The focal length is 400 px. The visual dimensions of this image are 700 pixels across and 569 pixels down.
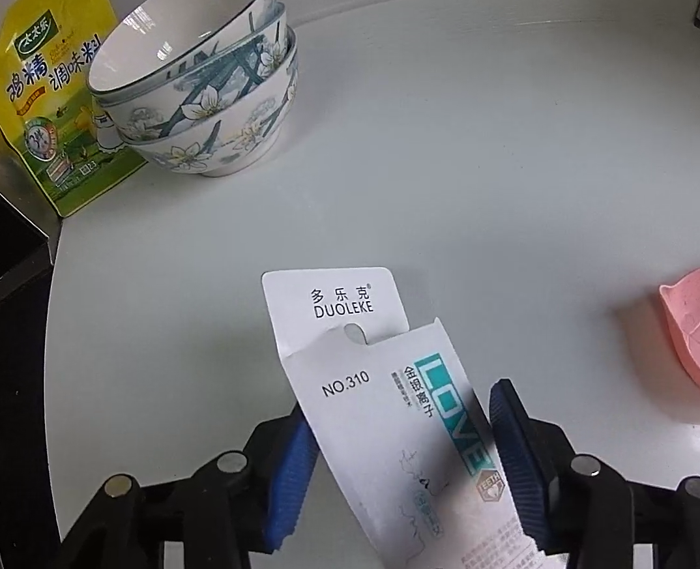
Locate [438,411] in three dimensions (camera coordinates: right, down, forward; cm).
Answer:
(2.5, 3.7, 10.8)

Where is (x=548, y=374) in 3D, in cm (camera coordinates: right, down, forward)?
(8.1, 3.8, 14.7)

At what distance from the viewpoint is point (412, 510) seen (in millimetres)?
98

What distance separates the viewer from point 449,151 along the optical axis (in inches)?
8.25

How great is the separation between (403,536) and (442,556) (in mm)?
15

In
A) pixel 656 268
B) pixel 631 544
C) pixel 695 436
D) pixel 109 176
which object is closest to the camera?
pixel 631 544

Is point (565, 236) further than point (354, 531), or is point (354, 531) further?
point (565, 236)

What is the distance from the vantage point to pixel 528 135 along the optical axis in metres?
0.205

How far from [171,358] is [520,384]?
0.544 ft

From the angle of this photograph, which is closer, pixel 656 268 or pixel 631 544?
pixel 631 544

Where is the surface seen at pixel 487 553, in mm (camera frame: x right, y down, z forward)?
(40, 86, 100)

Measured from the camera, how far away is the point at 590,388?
13.9 centimetres

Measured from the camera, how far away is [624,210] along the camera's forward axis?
0.561 ft

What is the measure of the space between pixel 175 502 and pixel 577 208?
0.206 meters

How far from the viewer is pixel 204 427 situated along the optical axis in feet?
0.552

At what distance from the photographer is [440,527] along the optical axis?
3.89 inches

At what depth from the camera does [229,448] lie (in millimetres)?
162

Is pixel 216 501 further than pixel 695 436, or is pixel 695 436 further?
pixel 695 436

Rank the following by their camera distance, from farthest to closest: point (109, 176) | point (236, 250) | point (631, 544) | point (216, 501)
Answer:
point (109, 176)
point (236, 250)
point (216, 501)
point (631, 544)

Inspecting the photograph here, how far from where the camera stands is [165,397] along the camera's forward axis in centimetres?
17.9

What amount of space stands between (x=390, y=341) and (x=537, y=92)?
0.699 ft

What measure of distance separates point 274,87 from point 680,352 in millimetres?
231

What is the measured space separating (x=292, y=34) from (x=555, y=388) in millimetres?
225
